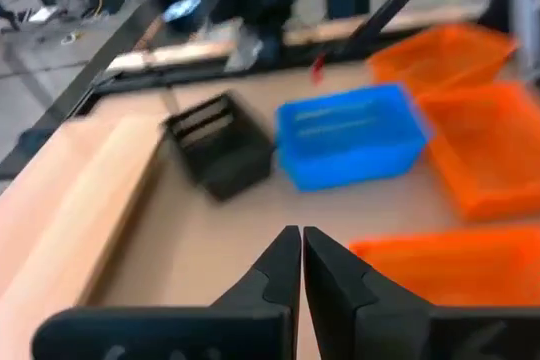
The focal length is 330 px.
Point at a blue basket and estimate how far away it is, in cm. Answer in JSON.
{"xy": [352, 134], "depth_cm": 42.0}
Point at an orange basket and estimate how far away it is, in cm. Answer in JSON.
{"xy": [454, 55], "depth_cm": 46.5}
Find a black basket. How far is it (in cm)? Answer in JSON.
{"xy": [223, 143], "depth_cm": 45.8}
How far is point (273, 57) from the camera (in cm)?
55.1
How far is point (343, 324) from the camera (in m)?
0.064
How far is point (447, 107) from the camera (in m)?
0.367
